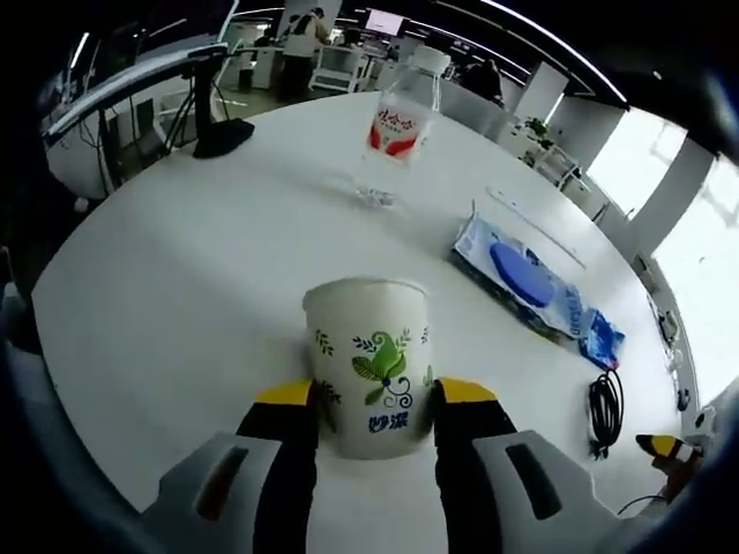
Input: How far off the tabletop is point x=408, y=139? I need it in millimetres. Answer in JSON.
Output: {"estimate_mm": 86}
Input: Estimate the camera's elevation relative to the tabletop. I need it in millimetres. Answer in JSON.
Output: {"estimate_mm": 154}
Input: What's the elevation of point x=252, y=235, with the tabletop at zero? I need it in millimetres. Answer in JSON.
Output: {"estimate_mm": 0}
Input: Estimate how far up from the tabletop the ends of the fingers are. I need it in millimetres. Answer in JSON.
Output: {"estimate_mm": 30}
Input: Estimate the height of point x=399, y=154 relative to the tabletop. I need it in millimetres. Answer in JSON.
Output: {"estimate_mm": 70}
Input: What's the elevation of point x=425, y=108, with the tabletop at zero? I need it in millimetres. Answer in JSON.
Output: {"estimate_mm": 119}
